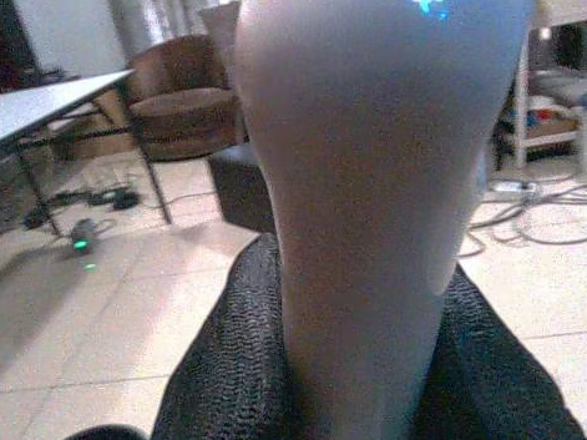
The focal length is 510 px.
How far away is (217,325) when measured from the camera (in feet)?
0.221

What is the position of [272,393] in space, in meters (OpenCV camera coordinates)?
(-0.002, 0.020, 0.057)

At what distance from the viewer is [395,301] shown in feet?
0.182

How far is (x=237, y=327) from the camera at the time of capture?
0.209ft

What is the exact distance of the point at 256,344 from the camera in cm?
6.1

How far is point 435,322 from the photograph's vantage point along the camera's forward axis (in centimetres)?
6.0

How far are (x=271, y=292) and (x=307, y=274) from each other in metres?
0.012

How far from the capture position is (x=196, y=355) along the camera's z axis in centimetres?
6.5

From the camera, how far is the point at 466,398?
61 millimetres

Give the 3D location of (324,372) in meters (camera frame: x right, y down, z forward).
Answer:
(0.004, 0.018, 0.061)

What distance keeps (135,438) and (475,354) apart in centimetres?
90.6

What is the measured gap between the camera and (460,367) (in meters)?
0.063

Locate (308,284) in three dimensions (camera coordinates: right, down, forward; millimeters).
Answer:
(2, 7, 56)

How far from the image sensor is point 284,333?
0.064 m

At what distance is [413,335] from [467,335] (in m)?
0.012
